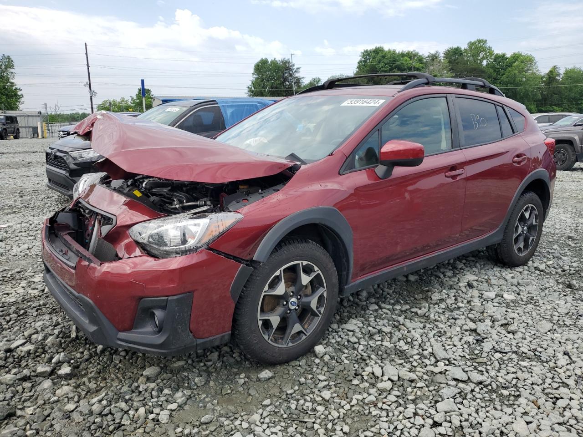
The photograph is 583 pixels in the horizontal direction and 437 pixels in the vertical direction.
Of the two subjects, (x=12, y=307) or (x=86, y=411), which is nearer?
(x=86, y=411)

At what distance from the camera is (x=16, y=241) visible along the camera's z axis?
5.16 meters

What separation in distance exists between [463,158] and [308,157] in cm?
141

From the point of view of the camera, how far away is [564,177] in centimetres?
1180

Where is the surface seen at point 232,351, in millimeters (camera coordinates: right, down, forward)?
(-384, 857, 2883)

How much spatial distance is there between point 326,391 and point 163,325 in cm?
99

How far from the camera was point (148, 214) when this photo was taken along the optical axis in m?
2.49

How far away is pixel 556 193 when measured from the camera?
30.1 ft

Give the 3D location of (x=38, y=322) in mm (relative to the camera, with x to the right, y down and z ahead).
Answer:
(-1810, 743, 3189)

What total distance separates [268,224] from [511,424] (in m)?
1.62

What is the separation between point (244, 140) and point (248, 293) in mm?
1616

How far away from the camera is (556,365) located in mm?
2799

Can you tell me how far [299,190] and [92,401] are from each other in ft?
5.27

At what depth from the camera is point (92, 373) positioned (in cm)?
262

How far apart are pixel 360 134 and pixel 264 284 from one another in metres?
1.23

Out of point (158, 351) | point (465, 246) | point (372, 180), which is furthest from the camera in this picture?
point (465, 246)

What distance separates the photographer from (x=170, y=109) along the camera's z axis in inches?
320

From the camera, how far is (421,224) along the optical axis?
3.29 metres

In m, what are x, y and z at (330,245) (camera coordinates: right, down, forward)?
(0.25, 0.17, 2.88)

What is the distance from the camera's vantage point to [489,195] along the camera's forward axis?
3.84 metres

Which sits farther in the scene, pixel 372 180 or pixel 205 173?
pixel 372 180

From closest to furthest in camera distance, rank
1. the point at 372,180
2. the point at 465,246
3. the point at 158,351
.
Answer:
1. the point at 158,351
2. the point at 372,180
3. the point at 465,246

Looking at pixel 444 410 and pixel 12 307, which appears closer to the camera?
pixel 444 410
